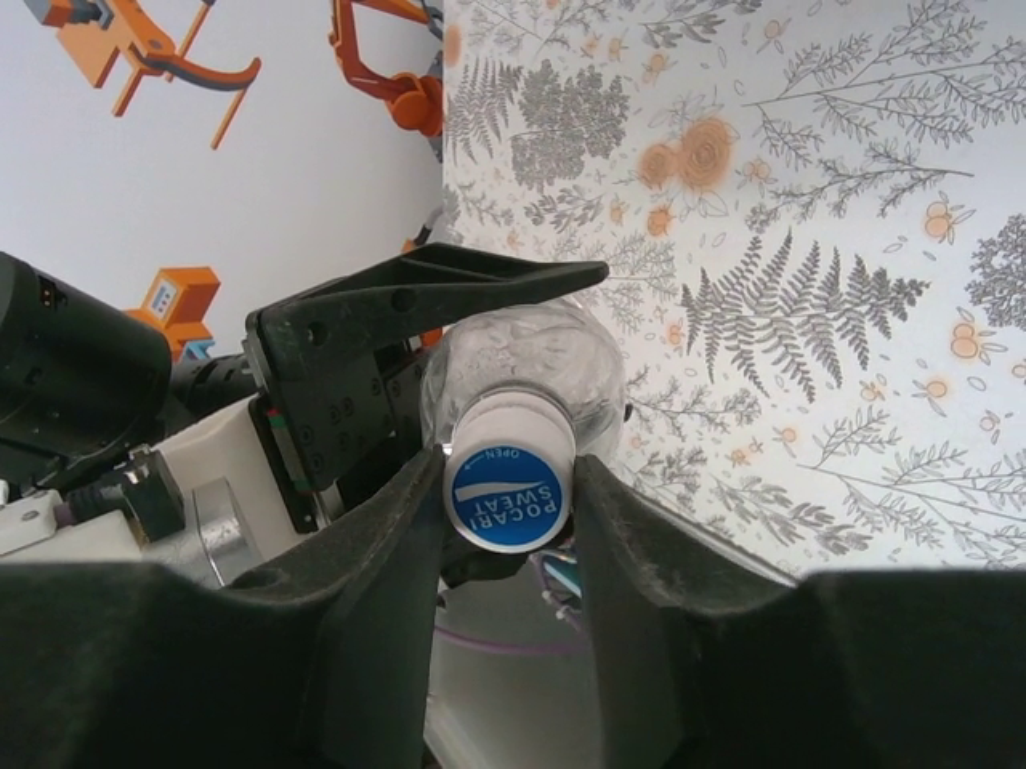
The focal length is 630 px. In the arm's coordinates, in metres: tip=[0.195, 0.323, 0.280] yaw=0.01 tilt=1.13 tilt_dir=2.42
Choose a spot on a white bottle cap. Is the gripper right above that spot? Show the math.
White bottle cap: pixel (507, 484)
Spot straight below the gripper: (1000, 359)
Error right in the picture ≈ 0.010 m, after correcting for the viewing angle (in raw pixels, the point is left of the landing spot)
Error up in the picture ≈ -0.001 m
Picture right, in the arm's axes = (cos(yaw), sin(yaw)) = (cos(0.01), sin(0.01)) = (1.000, 0.010)
Picture up, in the arm's axes = (-sin(yaw), cos(yaw)) = (-0.010, 1.000)
Move = error right * picture right + error up * picture up = 0.010 * (1.000, 0.010) + (-0.001) * (-0.010, 1.000) = (0.010, -0.001) m
New position = tip + move = (0.195, 0.323) + (0.010, -0.001) = (0.205, 0.322) m
Length of the move = sqrt(0.010^2 + (-0.001)^2) = 0.010 m
Lined up (within 0.02 m)? 0.010 < 0.02, so yes
